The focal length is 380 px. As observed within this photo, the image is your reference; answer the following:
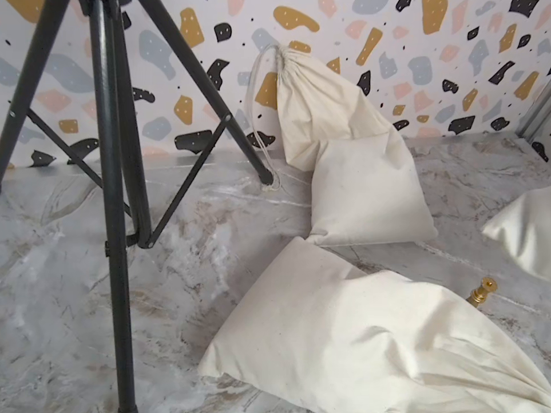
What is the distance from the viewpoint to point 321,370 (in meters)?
0.305

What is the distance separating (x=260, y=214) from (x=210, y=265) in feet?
0.322

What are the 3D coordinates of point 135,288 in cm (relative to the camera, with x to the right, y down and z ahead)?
(-15.0, 8.4, 41.4)

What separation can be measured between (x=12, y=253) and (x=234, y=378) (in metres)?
0.269

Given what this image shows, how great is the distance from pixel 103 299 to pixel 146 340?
0.064 metres

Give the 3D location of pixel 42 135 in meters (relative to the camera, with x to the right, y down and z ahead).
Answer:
(-0.282, -0.077, 0.496)

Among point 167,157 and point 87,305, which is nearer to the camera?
point 87,305

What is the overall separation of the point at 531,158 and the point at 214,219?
597 mm

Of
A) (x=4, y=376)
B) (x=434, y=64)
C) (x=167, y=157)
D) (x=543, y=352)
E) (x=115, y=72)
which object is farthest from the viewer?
(x=434, y=64)

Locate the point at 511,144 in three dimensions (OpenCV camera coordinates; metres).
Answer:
(0.446, -0.106, 0.723)

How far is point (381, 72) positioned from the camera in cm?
60.1

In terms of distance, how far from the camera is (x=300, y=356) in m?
0.310

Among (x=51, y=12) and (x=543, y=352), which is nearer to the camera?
(x=51, y=12)

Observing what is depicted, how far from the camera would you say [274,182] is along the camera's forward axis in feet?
1.817

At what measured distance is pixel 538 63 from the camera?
26.89 inches

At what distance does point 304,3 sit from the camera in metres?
0.500

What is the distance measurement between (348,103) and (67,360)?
0.419 m

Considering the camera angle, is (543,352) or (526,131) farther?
(526,131)

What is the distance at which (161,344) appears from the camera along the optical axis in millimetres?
379

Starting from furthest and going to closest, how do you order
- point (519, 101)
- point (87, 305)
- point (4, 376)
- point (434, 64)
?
point (519, 101)
point (434, 64)
point (87, 305)
point (4, 376)

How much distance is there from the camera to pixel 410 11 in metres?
0.549

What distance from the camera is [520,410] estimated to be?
264 mm

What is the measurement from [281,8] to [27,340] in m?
0.437
